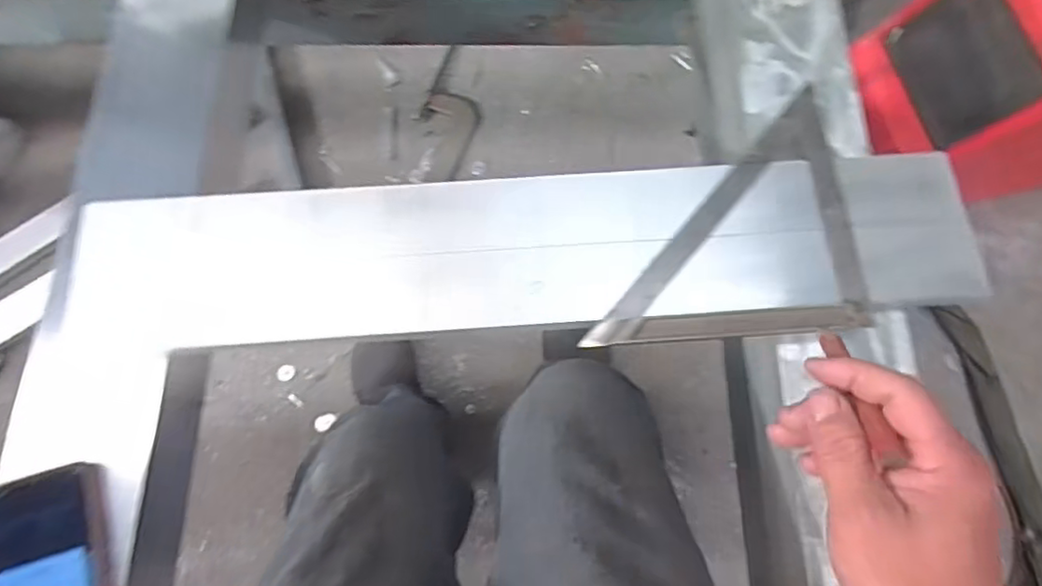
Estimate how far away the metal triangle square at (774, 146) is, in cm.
46.3
